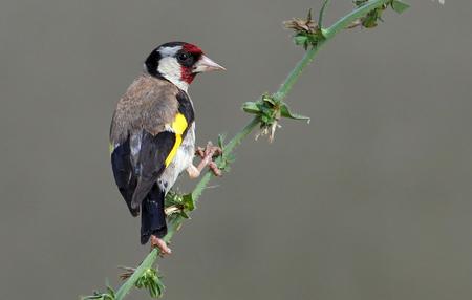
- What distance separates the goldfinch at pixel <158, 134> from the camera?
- 62.5 cm
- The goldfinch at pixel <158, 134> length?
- 11.5 cm
